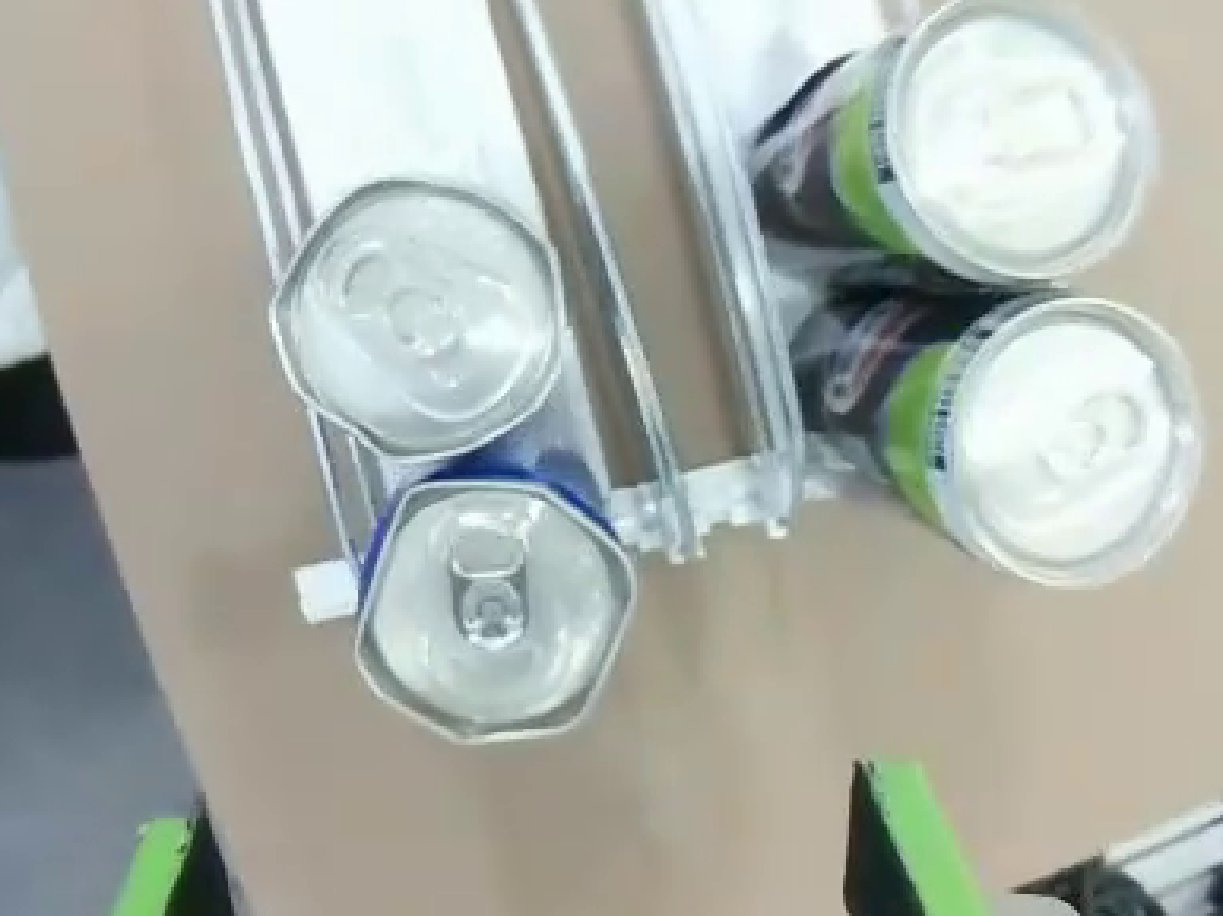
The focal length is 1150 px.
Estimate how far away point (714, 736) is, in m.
0.357
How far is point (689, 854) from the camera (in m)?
0.363
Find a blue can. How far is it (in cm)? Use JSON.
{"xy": [502, 581], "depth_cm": 20.6}
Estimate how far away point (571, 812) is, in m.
0.362
